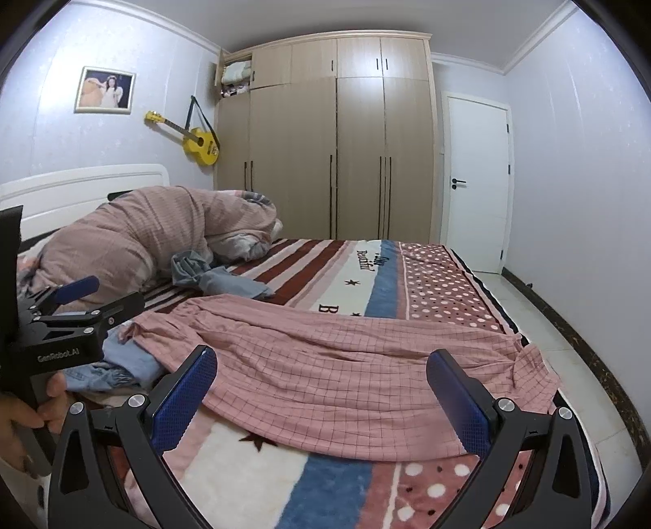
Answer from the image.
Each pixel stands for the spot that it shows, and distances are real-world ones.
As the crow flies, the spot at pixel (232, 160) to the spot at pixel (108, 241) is 2027 millimeters.
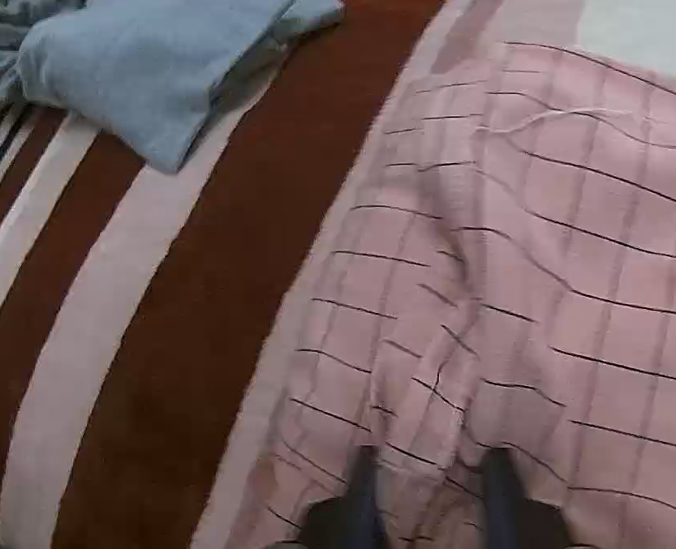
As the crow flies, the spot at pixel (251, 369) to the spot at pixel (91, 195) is 177 millimeters.
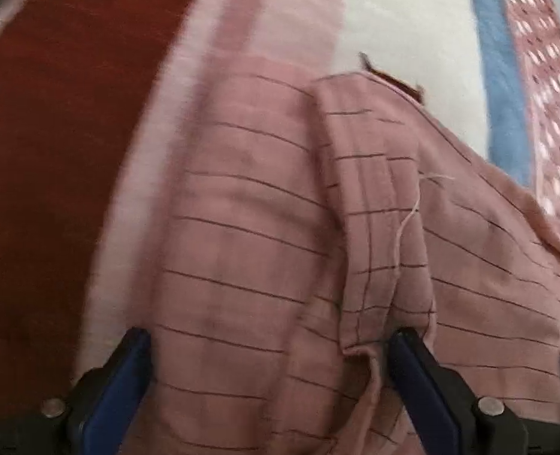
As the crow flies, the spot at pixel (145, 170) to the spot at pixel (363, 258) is 81 millimeters.
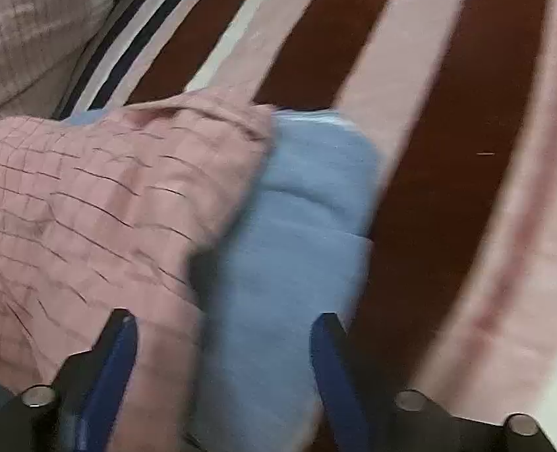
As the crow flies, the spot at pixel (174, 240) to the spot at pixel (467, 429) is 124 millimeters.
